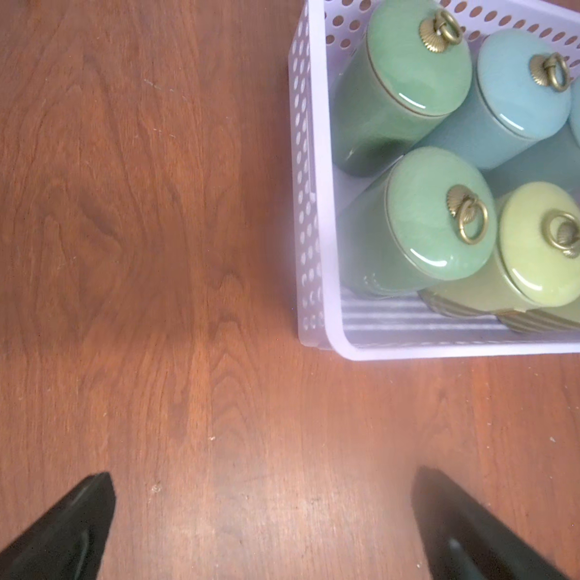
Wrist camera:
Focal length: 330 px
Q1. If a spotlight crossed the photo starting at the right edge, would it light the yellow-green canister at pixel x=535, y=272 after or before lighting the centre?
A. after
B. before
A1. B. before

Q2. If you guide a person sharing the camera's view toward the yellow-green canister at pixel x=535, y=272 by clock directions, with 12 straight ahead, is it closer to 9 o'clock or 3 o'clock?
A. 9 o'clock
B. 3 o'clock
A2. B. 3 o'clock

